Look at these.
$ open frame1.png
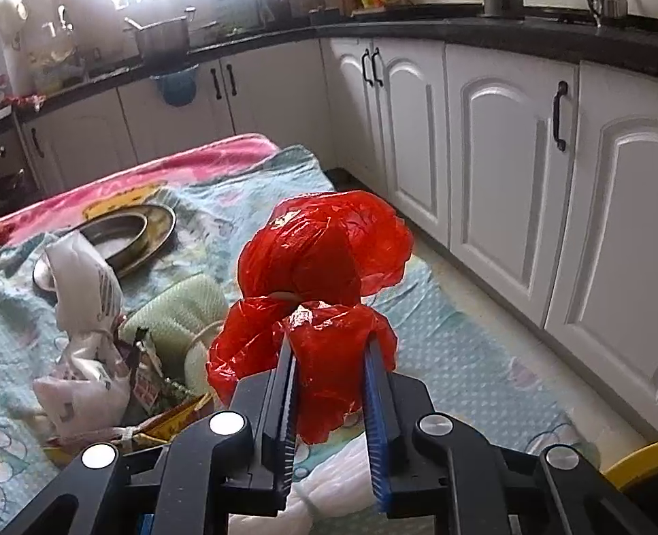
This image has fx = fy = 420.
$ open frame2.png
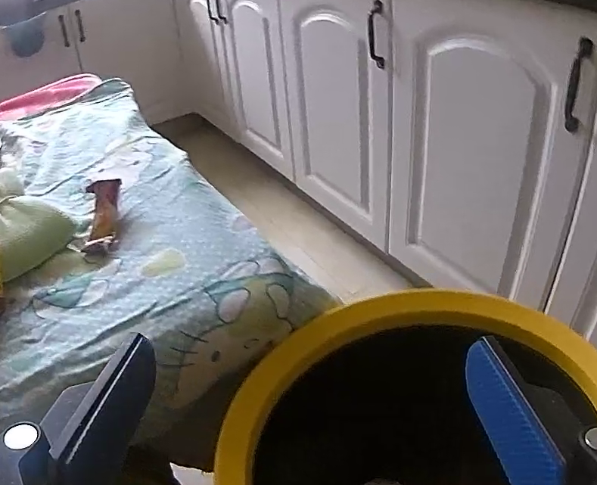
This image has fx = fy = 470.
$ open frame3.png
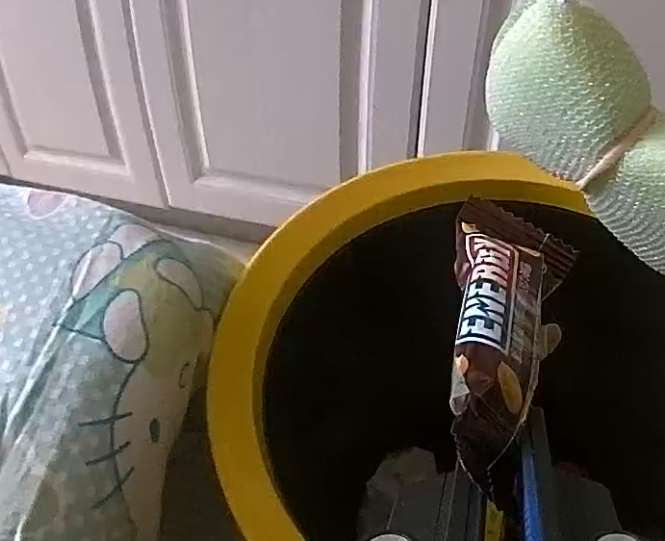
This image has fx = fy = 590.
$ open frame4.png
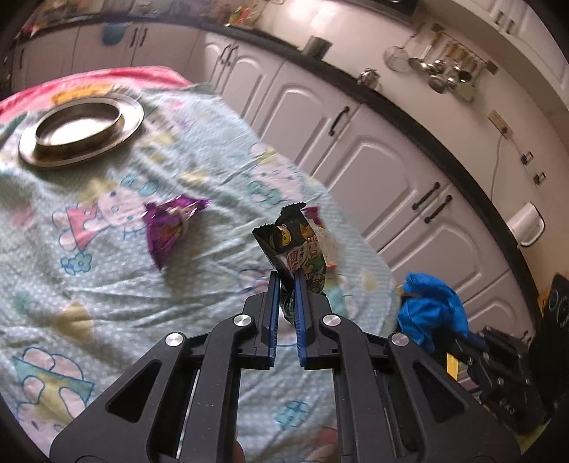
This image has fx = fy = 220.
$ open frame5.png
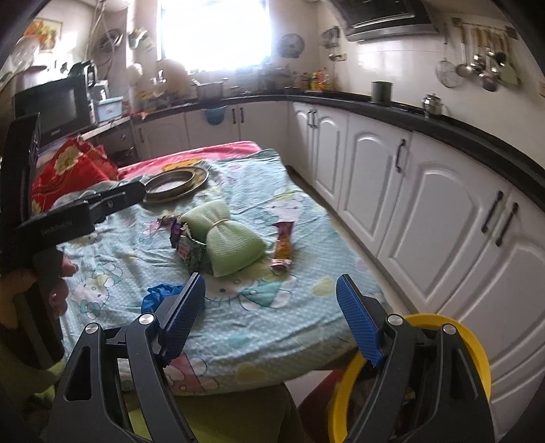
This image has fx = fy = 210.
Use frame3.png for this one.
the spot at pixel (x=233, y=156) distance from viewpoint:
823 millimeters
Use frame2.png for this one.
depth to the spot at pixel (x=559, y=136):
548 millimeters
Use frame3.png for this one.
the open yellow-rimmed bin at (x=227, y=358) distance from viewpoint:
234 millimeters
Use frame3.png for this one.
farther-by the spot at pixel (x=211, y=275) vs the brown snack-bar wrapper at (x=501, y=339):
134 millimeters
